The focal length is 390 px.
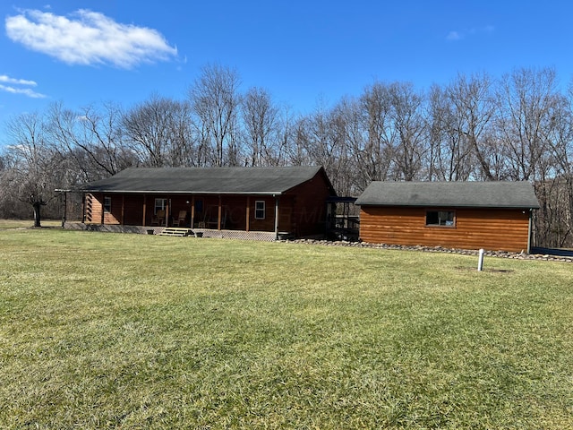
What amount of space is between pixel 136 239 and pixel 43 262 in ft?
25.7

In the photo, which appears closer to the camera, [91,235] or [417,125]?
[91,235]

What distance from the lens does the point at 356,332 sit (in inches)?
187

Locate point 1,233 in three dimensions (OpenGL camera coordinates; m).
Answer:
(-14.50, -0.93, -19.72)

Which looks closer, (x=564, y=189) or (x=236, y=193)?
(x=236, y=193)

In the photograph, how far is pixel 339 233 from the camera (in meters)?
22.5

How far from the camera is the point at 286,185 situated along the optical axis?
19.9 metres

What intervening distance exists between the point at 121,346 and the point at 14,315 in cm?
209

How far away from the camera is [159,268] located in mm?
9352

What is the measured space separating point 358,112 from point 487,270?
1068 inches

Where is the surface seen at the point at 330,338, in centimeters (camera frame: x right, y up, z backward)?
(52, -144, -454)

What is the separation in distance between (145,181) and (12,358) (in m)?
22.5

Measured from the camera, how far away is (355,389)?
3289 mm

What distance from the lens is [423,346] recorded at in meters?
4.34

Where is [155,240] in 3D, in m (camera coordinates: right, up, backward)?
(-5.90, -1.15, -17.44)

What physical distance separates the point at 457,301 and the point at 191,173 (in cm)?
2168

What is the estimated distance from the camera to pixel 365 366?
3738 millimetres

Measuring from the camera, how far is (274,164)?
38.0 metres

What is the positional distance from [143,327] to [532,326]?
5.07m

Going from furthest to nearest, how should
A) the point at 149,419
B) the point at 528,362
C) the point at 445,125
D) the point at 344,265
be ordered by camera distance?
the point at 445,125 → the point at 344,265 → the point at 528,362 → the point at 149,419

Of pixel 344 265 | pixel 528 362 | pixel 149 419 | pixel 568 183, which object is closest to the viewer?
pixel 149 419

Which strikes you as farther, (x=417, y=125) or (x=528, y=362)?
(x=417, y=125)

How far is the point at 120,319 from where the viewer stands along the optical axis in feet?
16.6
